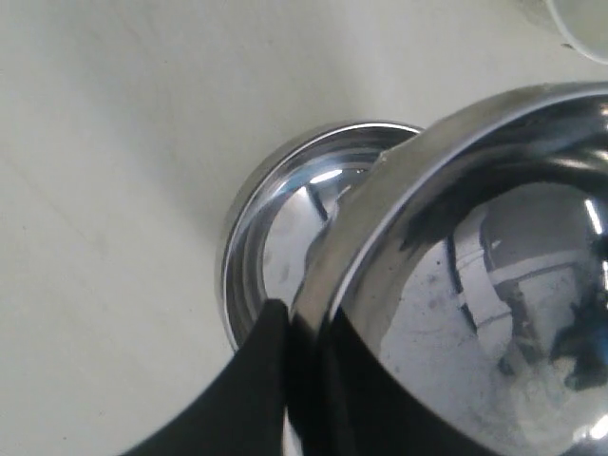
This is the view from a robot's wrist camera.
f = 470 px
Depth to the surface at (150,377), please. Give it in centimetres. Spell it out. twenty-six centimetres
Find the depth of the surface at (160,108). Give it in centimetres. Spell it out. twenty-three centimetres
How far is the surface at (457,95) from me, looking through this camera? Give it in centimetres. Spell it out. twenty-nine centimetres
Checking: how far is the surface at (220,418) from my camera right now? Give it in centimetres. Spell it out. seven centimetres
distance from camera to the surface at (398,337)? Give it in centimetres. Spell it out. thirteen centimetres
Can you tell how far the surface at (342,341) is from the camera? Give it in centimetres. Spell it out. nine centimetres
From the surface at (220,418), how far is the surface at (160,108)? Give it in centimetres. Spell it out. nineteen centimetres
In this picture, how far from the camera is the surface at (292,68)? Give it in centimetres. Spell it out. twenty-five centimetres
